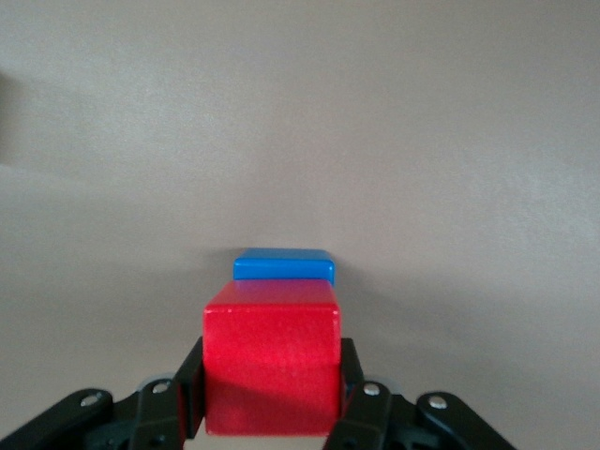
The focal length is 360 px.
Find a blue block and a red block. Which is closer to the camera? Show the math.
Blue block: at (257, 262), depth ~ 17.8 cm
Red block: at (272, 337), depth ~ 13.1 cm
Depths: 13.1 < 17.8
Closer: red block
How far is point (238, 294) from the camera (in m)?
0.148
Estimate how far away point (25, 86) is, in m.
0.213
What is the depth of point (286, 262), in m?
0.179
